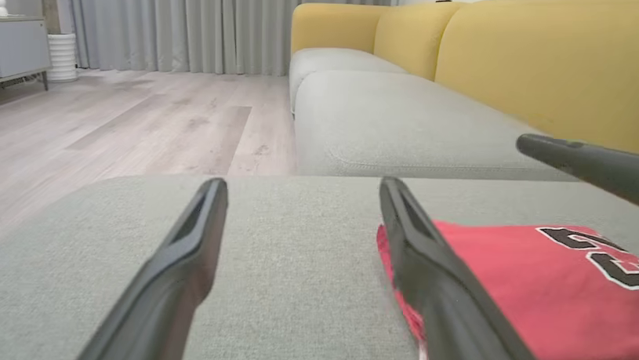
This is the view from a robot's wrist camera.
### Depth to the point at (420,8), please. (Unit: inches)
The point at (420,8) sits about 80.3 inches away.

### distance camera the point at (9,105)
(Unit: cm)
Estimated at 217.0 centimeters.

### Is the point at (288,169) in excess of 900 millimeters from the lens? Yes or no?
yes

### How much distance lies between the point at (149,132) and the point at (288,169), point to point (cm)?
I'd say 83.2 centimeters.

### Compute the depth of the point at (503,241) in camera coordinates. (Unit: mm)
Close to 317 millimeters.

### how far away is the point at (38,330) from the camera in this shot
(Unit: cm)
The depth is 24.9 centimeters.

